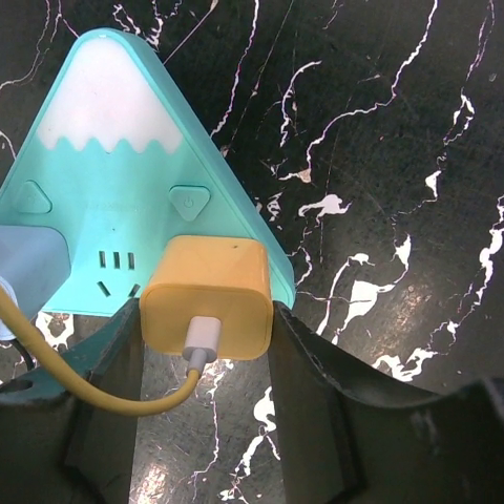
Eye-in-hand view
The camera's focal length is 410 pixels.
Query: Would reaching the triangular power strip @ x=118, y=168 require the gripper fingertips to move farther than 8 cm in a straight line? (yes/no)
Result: no
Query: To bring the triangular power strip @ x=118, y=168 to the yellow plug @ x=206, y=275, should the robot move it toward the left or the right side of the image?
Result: right
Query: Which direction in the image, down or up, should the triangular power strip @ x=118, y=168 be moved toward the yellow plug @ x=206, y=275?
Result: down
